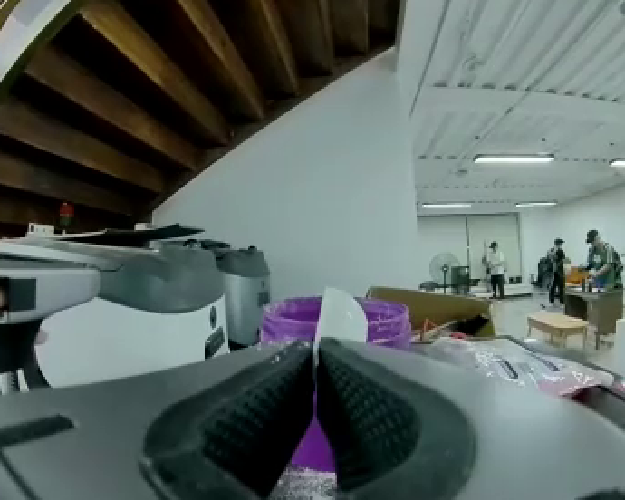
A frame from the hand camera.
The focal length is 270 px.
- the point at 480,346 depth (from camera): 14 in
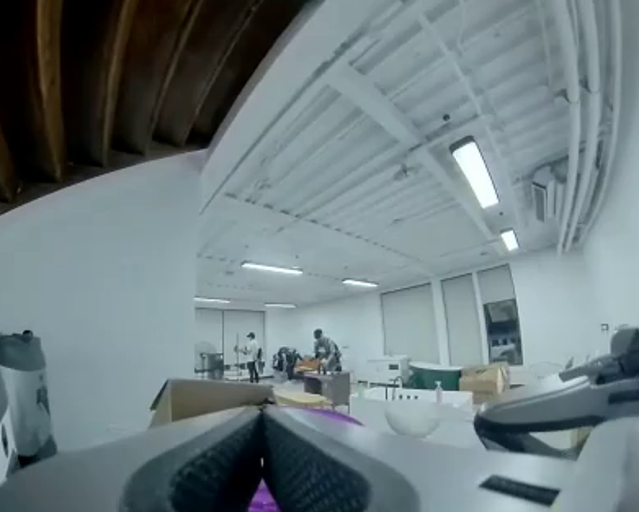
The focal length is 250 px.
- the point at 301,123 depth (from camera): 71 in
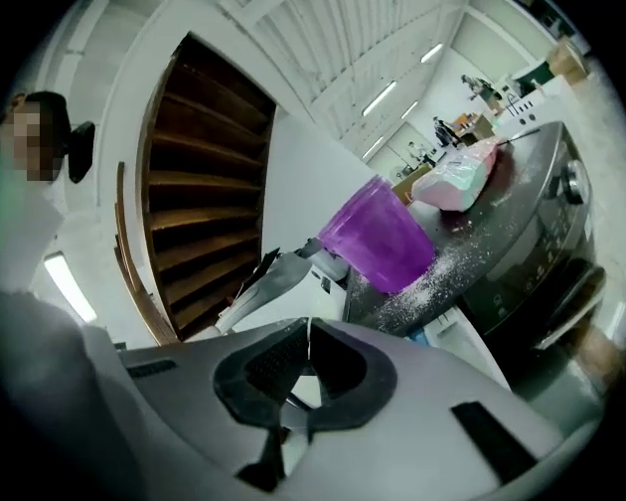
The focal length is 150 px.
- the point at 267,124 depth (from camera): 53 in
